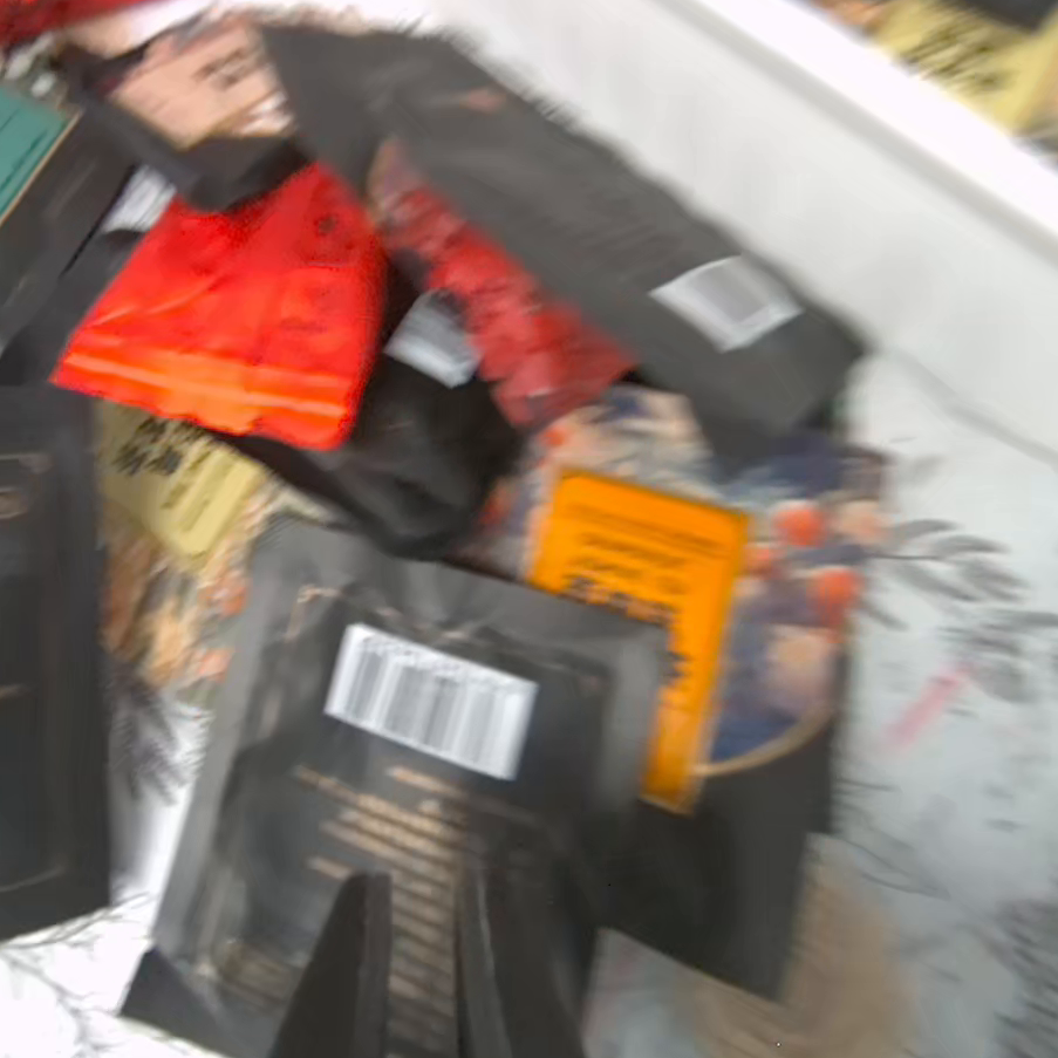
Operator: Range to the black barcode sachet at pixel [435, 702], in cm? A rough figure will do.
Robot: 14 cm from the camera.
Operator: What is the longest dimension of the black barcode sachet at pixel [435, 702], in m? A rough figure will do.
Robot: 0.04 m or so.
